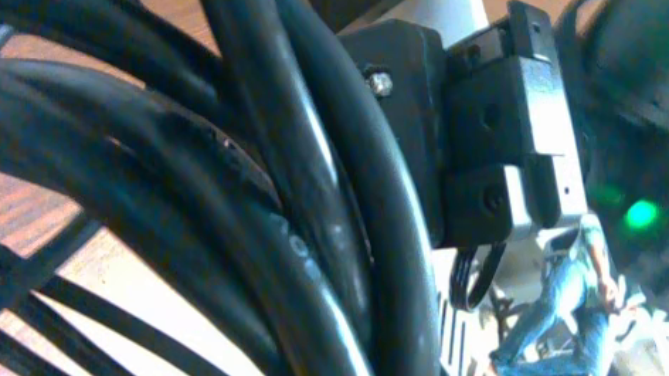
Input: How far is the point at x=404, y=371 located from the point at x=447, y=142 (inches)? Digits only.
Output: 3.2
Input: How far is the point at x=542, y=101 located from the point at x=377, y=149 (inches)? Digits only.
Output: 2.9
Input: How far is the point at x=139, y=50 located from the point at x=465, y=71 (inches)? Digits only.
Output: 3.7
Input: Which of the point at x=465, y=71 and the point at x=404, y=371 is the camera farther from?
Output: point at x=465, y=71
Input: The point at x=542, y=101: more than 2in from the lens or not? (yes/no)
Output: Yes.
Input: How far is the point at x=360, y=39 from where the picture was taken (inches)? Digits only.
Output: 5.1
Input: does the point at x=377, y=149 sit further than 1in away from the lens
(yes/no)
Output: Yes.
Input: Checking: how far is the point at x=139, y=50 from my camera right now (inches)? Digits only.
Output: 2.8
